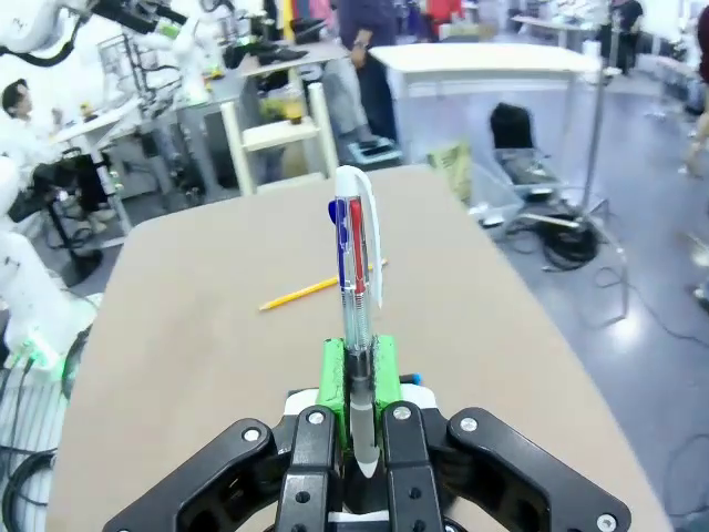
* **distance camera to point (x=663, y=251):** 1.732 m.
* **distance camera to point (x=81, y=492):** 0.304 m.
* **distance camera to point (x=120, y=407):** 0.390 m.
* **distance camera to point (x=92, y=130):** 2.013 m.
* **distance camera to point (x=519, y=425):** 0.334 m.
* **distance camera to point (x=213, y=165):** 2.354 m.
